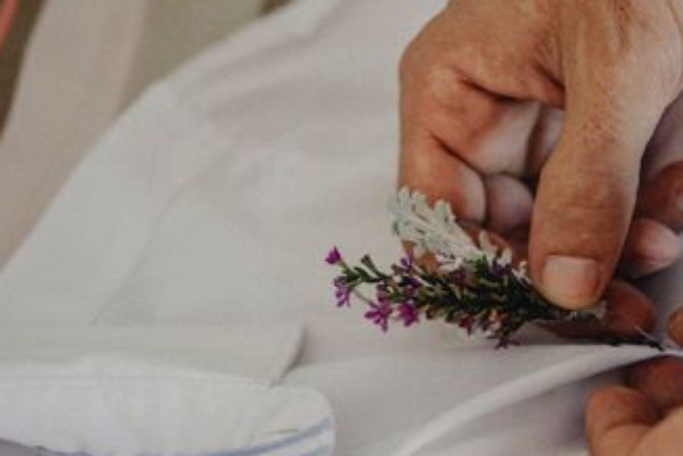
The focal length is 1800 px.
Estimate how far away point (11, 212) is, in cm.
59.1
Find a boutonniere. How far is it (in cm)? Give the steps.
Position in the image: (445, 279)
Endpoints: (328, 252), (600, 316)
Span in pixels = sqrt((600 - 328)^2 + (316 - 252)^2) = 279 px
True span: about 7.6 cm
Distance = focal length * true span / span in pixels = 1800 * 7.6 / 279 = 49.0 cm
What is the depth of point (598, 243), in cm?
49.4
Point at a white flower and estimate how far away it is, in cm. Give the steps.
Position in the image: (437, 231)
Endpoints: (387, 206), (506, 262)
Span in pixels = sqrt((506 - 387)^2 + (262 - 206)^2) = 132 px
True span: about 3.6 cm
Distance = focal length * true span / span in pixels = 1800 * 3.6 / 132 = 49.1 cm
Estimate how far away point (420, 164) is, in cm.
54.8
